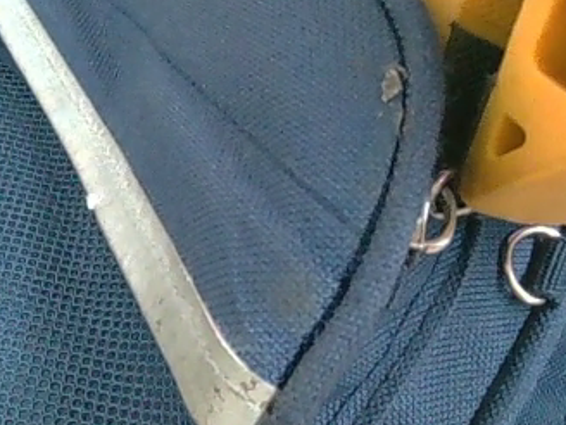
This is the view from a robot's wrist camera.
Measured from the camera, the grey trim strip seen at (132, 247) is 9.7 cm away.
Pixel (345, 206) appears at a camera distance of 7.5 cm.
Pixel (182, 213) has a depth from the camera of 9.1 cm.
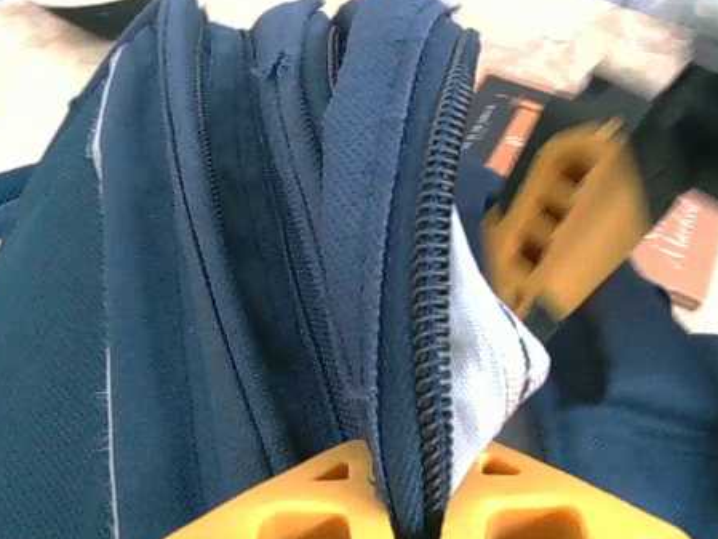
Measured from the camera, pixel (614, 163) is 14.8 cm away.
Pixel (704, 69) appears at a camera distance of 15.0 cm.
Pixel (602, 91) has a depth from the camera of 15.3 cm.
